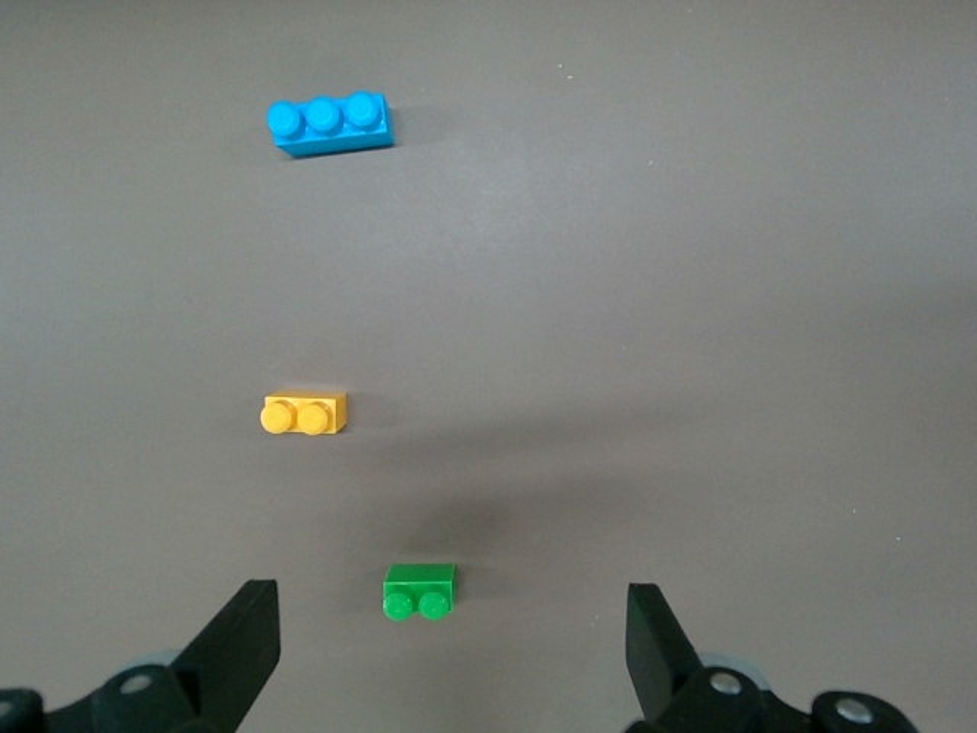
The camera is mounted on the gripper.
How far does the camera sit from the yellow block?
50.5 cm
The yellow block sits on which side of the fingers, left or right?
left
